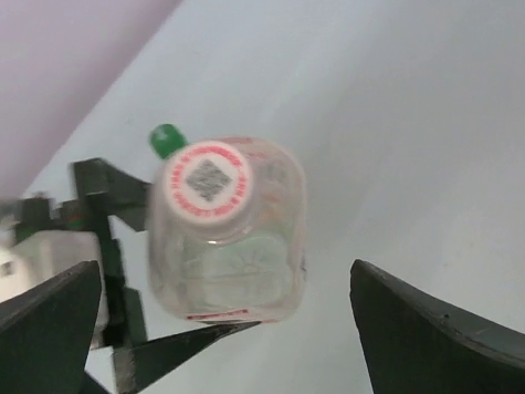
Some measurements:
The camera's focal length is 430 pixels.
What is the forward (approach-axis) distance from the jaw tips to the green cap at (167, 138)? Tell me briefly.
0.239 metres ahead.

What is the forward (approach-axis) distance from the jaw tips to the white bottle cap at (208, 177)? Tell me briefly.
0.021 metres ahead.

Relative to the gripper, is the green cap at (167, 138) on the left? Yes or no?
yes

